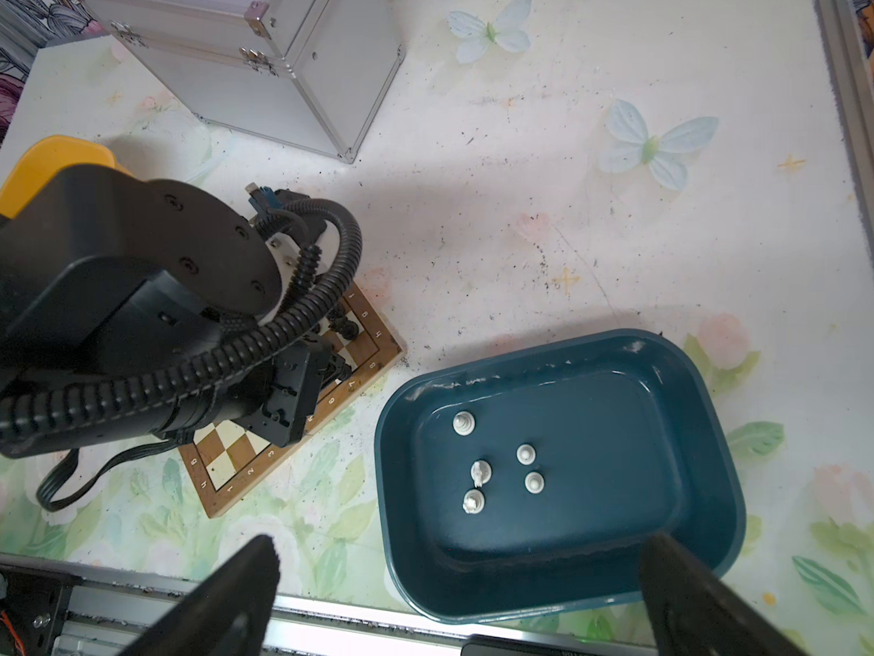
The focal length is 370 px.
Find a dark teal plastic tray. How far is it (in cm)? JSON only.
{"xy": [604, 397], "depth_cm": 32.7}
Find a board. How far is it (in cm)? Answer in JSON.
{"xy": [230, 457], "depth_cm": 36.9}
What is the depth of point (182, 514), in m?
0.381
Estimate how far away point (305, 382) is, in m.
0.232
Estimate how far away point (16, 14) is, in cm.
60.0
